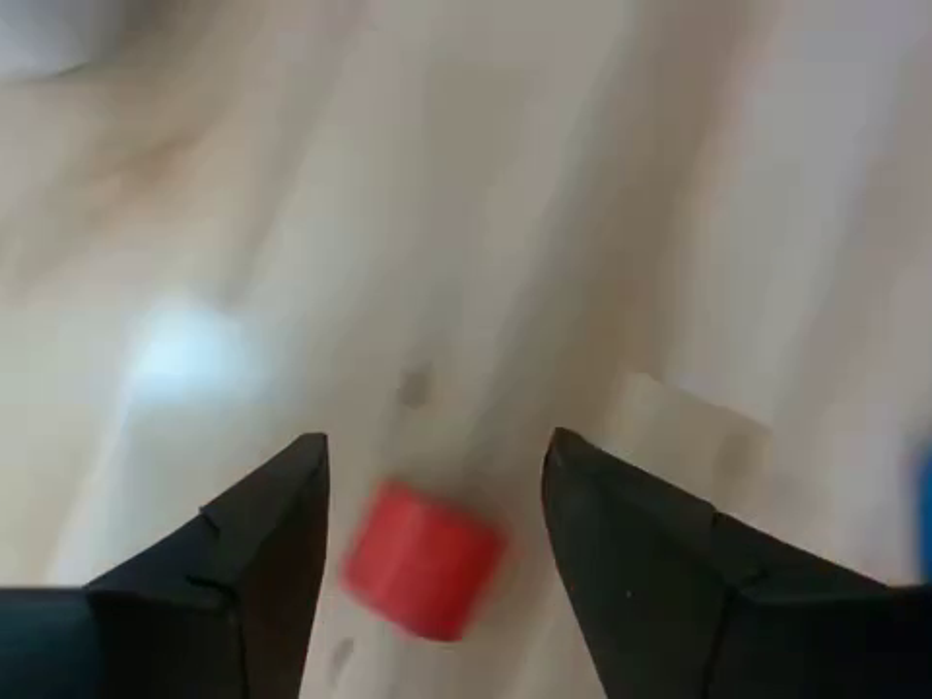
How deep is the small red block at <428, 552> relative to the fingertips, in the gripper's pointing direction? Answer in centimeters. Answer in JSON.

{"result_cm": 3.4}

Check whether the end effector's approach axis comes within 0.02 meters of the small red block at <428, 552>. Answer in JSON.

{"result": false}

